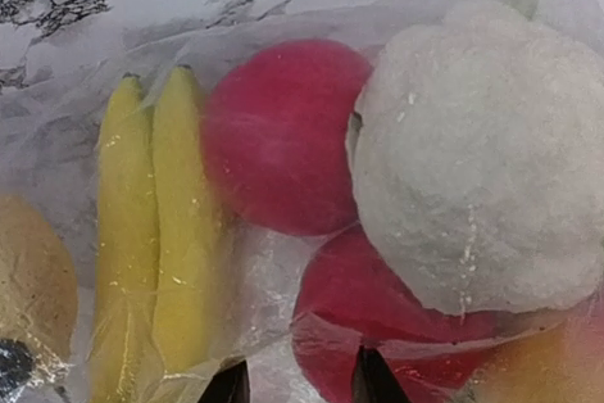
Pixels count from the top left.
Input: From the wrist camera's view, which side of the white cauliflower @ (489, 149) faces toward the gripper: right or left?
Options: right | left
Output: left
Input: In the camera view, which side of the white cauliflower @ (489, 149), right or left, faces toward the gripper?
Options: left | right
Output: left
